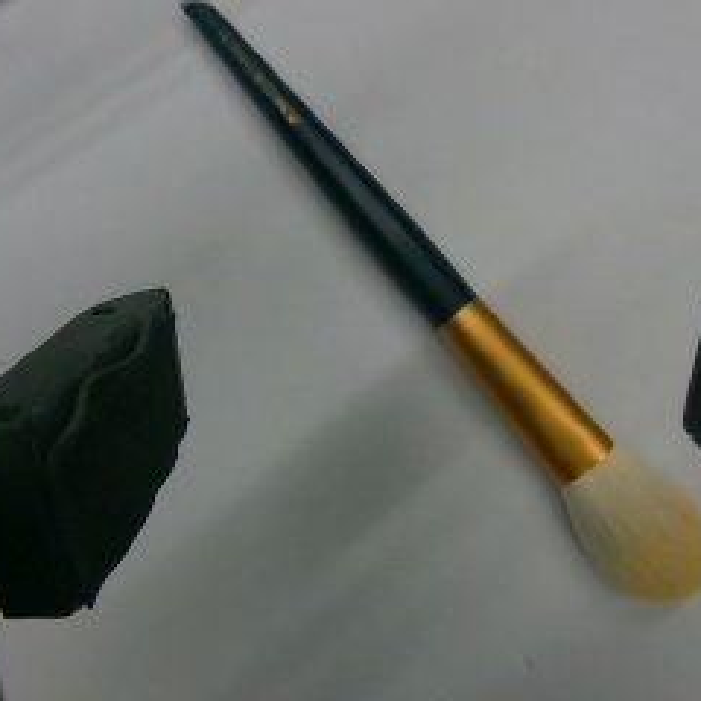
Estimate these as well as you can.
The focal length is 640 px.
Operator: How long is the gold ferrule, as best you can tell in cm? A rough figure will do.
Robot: The span of the gold ferrule along its longest direction is 5 cm.
